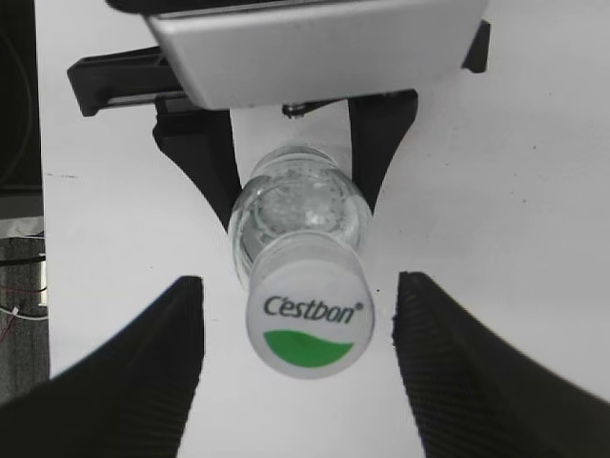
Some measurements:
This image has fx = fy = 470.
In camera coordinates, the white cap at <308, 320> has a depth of 11.2cm.
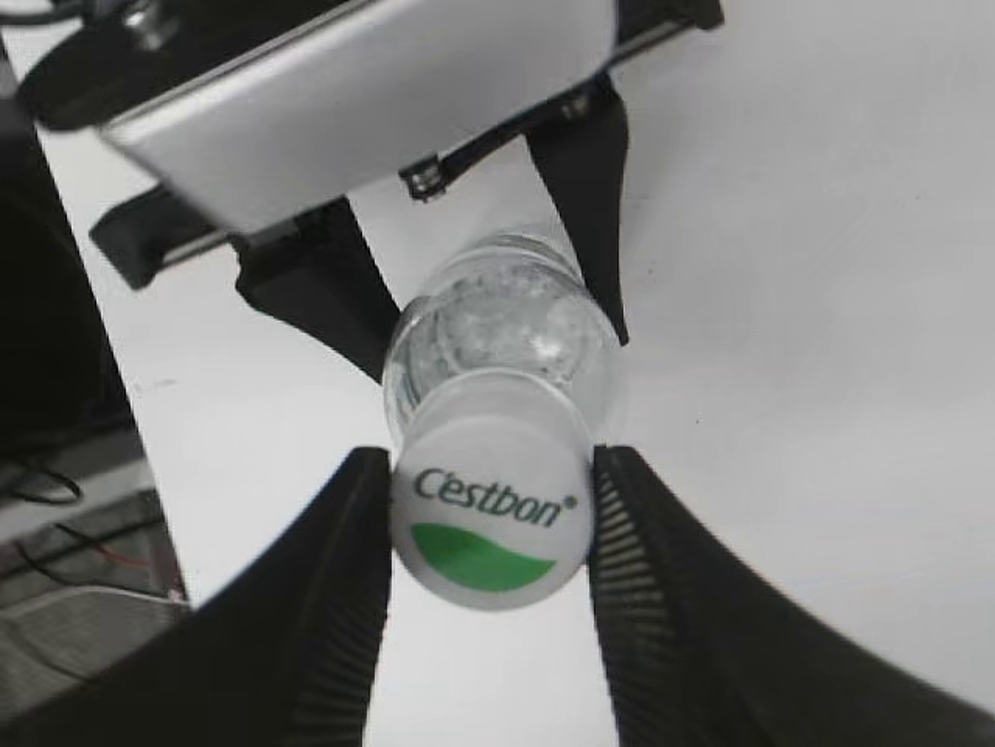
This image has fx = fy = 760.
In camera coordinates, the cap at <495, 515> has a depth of 10.9cm.
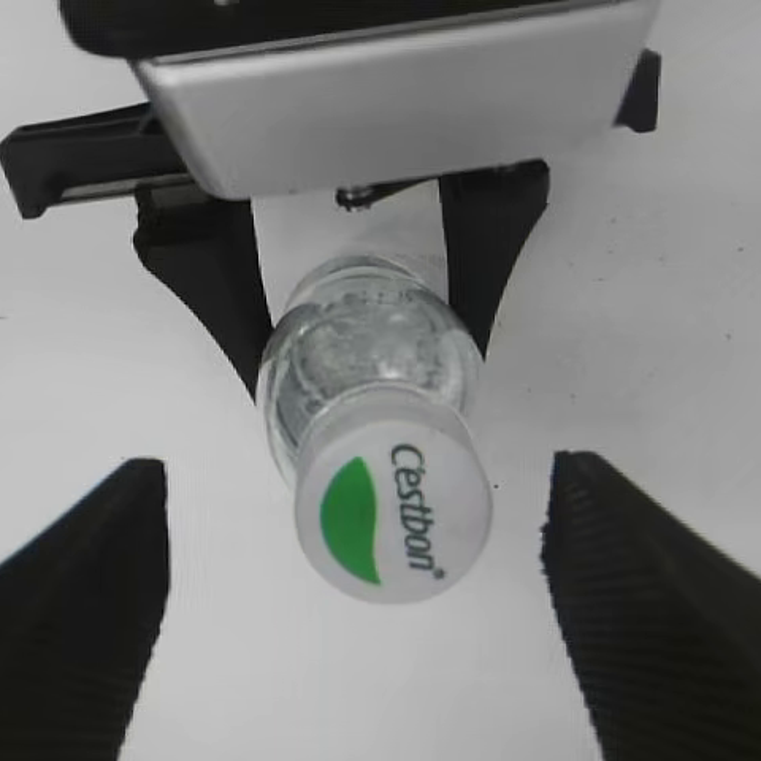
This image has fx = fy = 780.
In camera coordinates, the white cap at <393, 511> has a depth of 12.2cm.
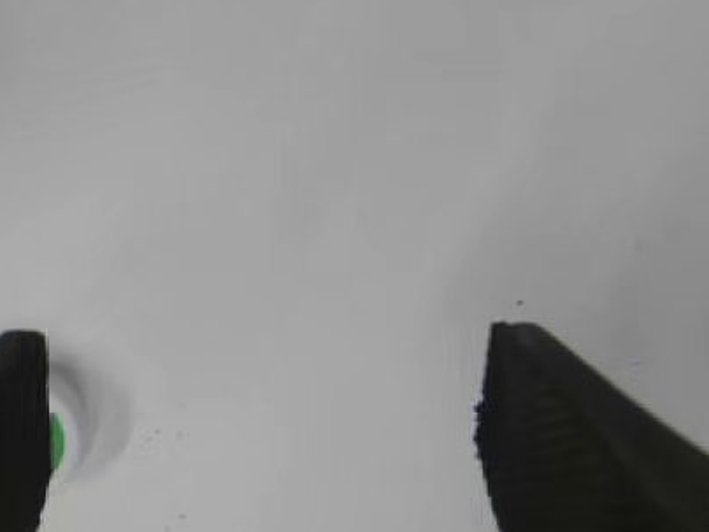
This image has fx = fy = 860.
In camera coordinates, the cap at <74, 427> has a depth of 21.3cm.
